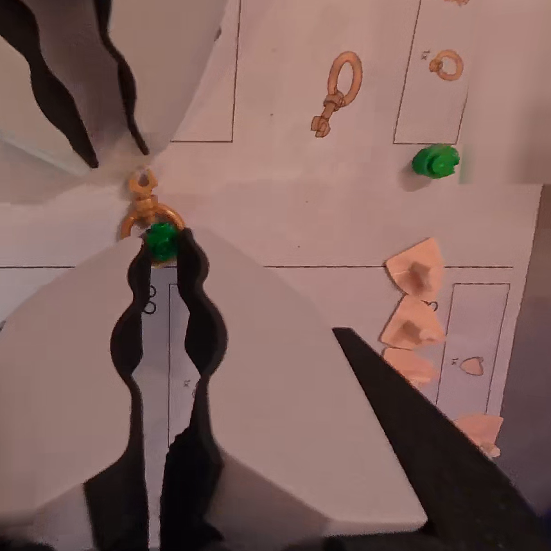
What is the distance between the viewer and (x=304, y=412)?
0.262 feet

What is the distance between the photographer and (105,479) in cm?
6.5

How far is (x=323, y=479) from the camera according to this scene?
7.1cm

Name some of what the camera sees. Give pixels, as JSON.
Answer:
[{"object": "green stud", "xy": [161, 241]}]

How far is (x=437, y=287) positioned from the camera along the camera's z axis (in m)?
0.164

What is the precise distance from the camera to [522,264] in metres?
0.173
